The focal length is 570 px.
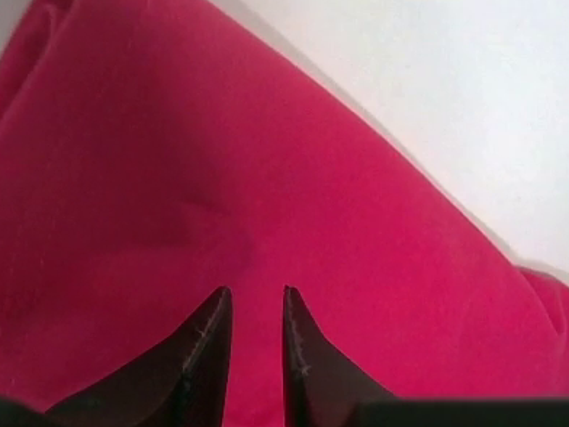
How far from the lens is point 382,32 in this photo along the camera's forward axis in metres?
0.167

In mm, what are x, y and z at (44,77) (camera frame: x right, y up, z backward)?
(-51, 29, -121)

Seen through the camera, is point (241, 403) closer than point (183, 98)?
No

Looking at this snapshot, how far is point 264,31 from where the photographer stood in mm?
148

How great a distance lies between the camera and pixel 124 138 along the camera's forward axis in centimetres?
13.8

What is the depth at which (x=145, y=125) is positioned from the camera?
13.9cm

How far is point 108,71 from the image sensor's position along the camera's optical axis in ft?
0.420

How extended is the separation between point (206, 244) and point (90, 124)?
50 millimetres

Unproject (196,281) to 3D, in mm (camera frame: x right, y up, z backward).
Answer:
(-26, -20, -169)

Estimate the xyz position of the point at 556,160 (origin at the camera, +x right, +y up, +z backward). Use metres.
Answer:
(0.119, 0.023, -0.250)

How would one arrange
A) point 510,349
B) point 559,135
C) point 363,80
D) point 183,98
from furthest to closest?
point 510,349 → point 559,135 → point 363,80 → point 183,98

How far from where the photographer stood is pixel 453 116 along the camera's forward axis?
0.201 meters

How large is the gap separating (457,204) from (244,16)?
12.4cm

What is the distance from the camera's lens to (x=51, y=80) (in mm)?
123

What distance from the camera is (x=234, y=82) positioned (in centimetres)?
14.5

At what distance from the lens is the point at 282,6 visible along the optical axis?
0.147m

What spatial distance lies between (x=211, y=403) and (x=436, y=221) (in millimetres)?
136

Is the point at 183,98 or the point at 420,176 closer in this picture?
the point at 183,98

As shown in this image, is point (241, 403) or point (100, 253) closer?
point (100, 253)

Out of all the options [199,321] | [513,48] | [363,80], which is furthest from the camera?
[513,48]

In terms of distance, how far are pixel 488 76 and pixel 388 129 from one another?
1.73 inches

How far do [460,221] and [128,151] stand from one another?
0.137 metres

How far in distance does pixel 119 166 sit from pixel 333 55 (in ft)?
0.221
